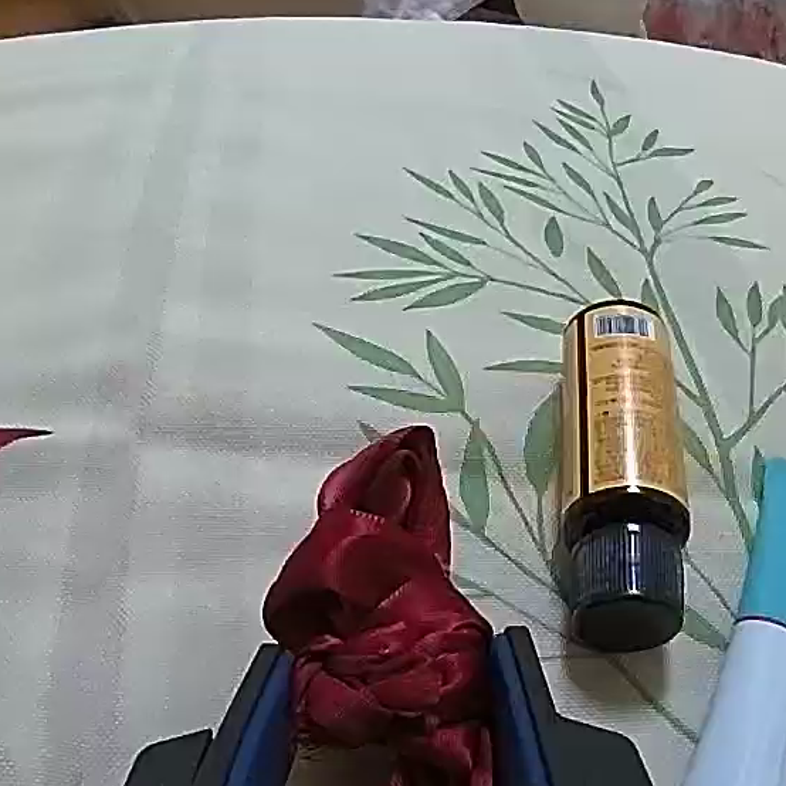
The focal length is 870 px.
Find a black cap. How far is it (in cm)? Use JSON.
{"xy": [627, 571], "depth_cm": 13.9}
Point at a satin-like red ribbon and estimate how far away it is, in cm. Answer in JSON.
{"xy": [390, 653], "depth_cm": 11.3}
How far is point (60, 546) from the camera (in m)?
0.154
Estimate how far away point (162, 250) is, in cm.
21.9
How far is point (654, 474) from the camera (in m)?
0.148
